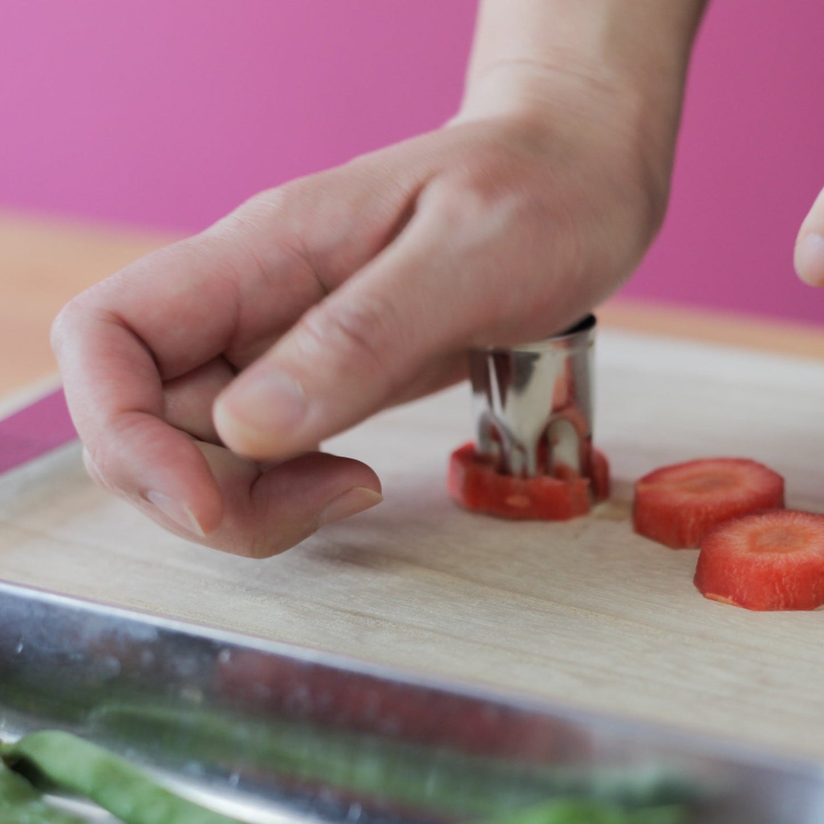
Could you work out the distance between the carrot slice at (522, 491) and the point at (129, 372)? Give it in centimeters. 9.2
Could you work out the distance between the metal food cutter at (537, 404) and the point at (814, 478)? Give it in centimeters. 7.1
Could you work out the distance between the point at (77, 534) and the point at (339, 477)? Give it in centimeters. 6.6
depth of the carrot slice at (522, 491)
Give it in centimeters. 38.7
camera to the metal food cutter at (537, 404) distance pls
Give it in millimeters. 384
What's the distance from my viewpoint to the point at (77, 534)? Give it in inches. 15.3
